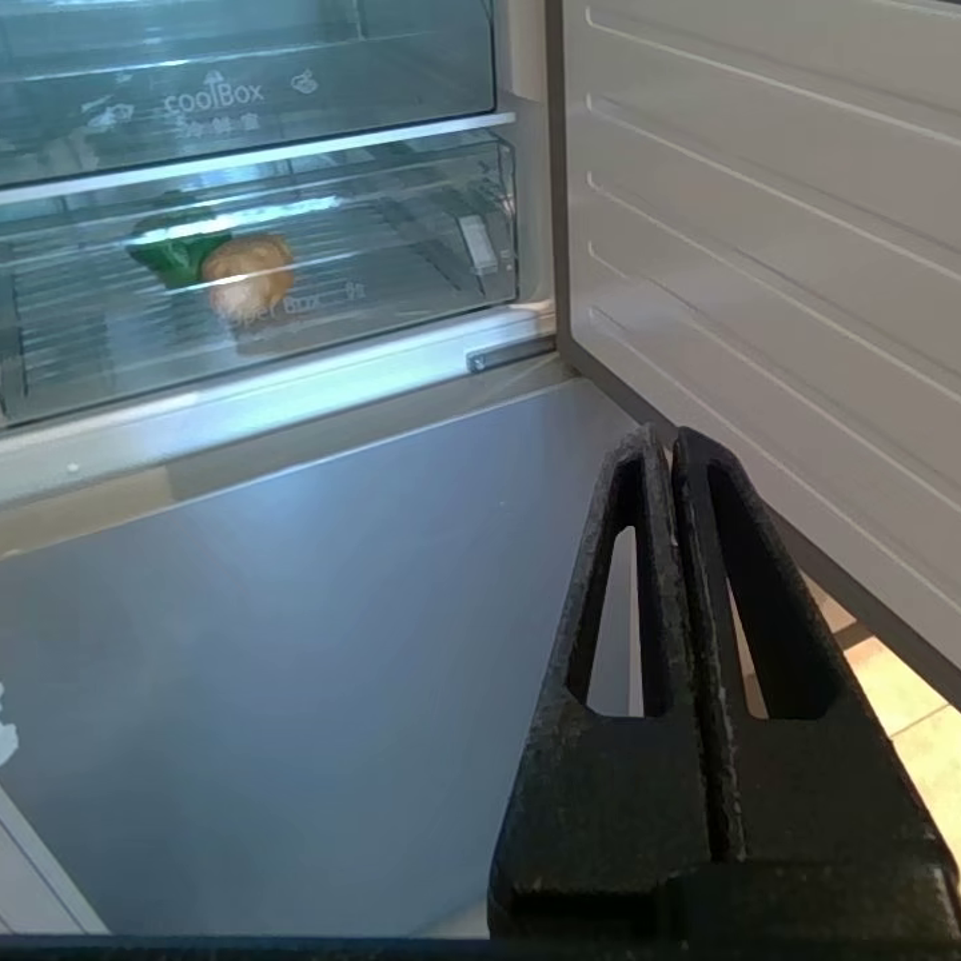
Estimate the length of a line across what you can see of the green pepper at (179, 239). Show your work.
Actual size ~ 5.9 cm
Edges: (153, 272), (202, 211)
Size in pixels = sqrt((202 - 153)**2 + (272 - 211)**2) = 78 px
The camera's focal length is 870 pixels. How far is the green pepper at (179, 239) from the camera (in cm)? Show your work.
Depth = focal length * actual size / size in pixels = 870 * 5.9 / 78 = 65.8 cm
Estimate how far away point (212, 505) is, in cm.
67.6
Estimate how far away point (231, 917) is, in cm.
93.5
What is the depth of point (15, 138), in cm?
56.6
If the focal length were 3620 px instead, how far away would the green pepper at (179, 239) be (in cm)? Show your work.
Depth = focal length * actual size / size in pixels = 3620 * 5.9 / 78 = 273.8 cm
